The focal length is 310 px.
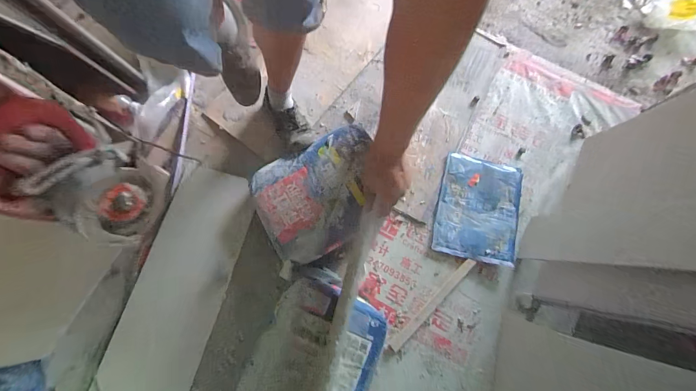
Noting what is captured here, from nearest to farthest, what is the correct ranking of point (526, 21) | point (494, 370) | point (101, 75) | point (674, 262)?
1. point (674, 262)
2. point (494, 370)
3. point (101, 75)
4. point (526, 21)

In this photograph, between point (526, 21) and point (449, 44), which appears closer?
point (449, 44)

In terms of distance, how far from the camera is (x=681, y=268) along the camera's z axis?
1.967ft

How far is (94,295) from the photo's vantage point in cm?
86.8

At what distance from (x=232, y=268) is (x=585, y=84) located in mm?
1395

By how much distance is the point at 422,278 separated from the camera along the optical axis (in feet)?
3.030

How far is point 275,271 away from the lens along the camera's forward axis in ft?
2.864

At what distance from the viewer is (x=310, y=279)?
86.4 cm

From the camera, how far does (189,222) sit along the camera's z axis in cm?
94.7

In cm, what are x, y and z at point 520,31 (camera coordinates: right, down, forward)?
(71.9, -68.2, 127.2)

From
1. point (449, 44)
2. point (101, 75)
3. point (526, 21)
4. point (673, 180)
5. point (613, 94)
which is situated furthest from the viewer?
point (526, 21)

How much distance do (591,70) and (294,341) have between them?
1427mm

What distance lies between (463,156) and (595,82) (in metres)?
0.614

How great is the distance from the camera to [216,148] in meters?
1.006

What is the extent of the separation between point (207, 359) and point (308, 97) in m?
0.857

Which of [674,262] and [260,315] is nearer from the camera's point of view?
[674,262]

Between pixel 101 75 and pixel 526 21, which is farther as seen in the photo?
pixel 526 21

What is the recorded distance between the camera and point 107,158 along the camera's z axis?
0.381 meters

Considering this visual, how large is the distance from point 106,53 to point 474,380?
1.424 metres

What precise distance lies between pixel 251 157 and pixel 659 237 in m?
1.072

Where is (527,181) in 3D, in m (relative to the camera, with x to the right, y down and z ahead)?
(0.590, -0.048, 1.008)

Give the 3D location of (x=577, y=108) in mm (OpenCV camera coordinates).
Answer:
(790, -298, 1054)

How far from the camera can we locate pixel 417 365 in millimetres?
856
